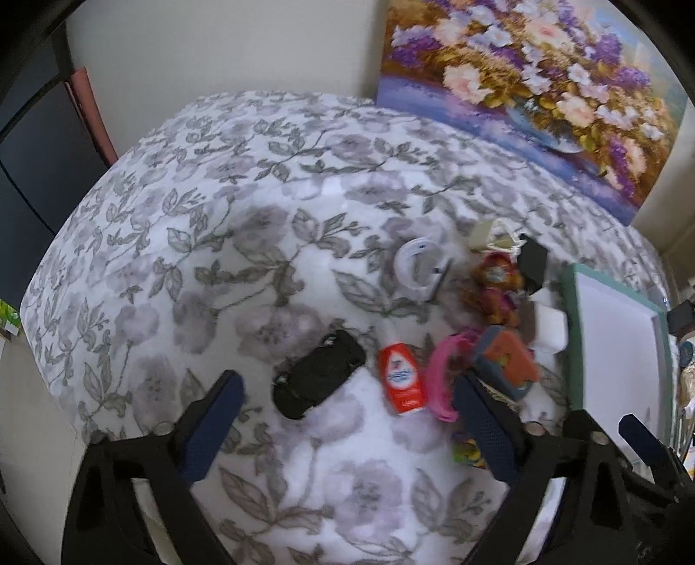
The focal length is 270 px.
camera to the red bottle at (401, 376) distance pls Answer: 0.183 meters
camera to the surface at (441, 83) distance pls Answer: 0.321 meters
camera to the surface at (270, 147) distance pls Answer: 0.332 meters
camera to the surface at (526, 297) distance pls Answer: 0.234 meters
camera to the surface at (261, 101) distance pls Answer: 0.419 meters
